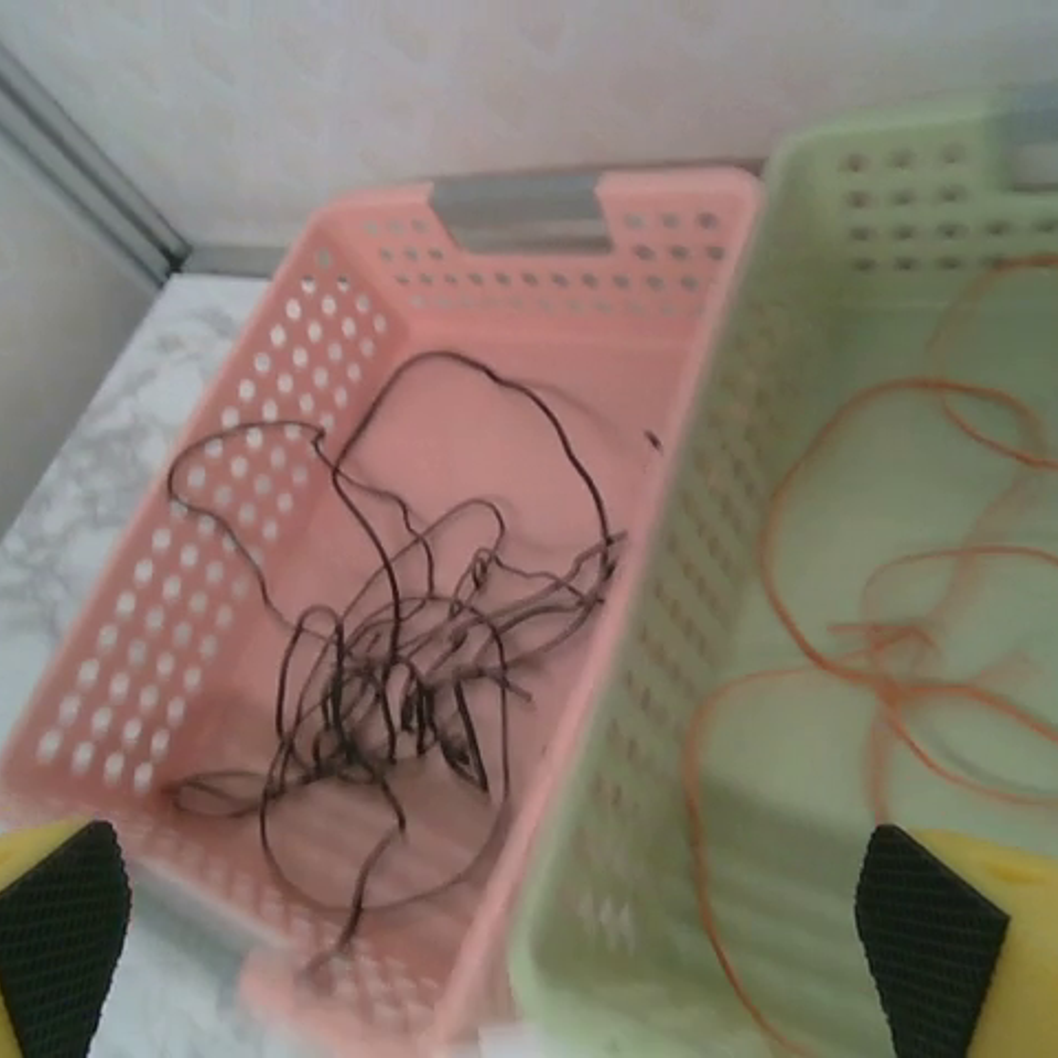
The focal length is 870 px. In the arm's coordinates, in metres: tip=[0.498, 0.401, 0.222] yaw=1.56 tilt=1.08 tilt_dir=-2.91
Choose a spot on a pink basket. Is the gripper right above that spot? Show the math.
Pink basket: pixel (157, 662)
Going straight down, the gripper lands at: (786, 1009)
Error right in the image ≈ -0.225 m
Error up in the image ≈ 0.132 m
Image right, in the arm's axes = (cos(yaw), sin(yaw)) = (cos(1.56), sin(1.56)) = (0.011, 1.000)
Image up, in the arm's axes = (-sin(yaw), cos(yaw)) = (-1.000, 0.011)
Move = error right × image right + error up × image up = -0.225 × (0.011, 1.000) + 0.132 × (-1.000, 0.011) = (-0.134, -0.224) m
Target = tip + move = (0.498, 0.401) + (-0.134, -0.224) = (0.364, 0.177) m
Distance to move = √((-0.134)² + (-0.224)²) = 0.261 m
Lined up (within 0.02 m)? 0.261 ≥ 0.02, so no
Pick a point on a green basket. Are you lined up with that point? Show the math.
Green basket: pixel (651, 662)
Going straight down, the gripper lands at: (786, 1009)
Error right in the image ≈ -0.015 m
Error up in the image ≈ 0.087 m
Image right, in the arm's axes = (cos(yaw), sin(yaw)) = (cos(1.56), sin(1.56)) = (0.011, 1.000)
Image up, in the arm's axes = (-sin(yaw), cos(yaw)) = (-1.000, 0.011)
Move = error right × image right + error up × image up = -0.015 × (0.011, 1.000) + 0.087 × (-1.000, 0.011) = (-0.087, -0.014) m
Target = tip + move = (0.498, 0.401) + (-0.087, -0.014) = (0.411, 0.387) m
Distance to move = √((-0.087)² + (-0.014)²) = 0.088 m
Lined up (within 0.02 m)? 0.088 ≥ 0.02, so no
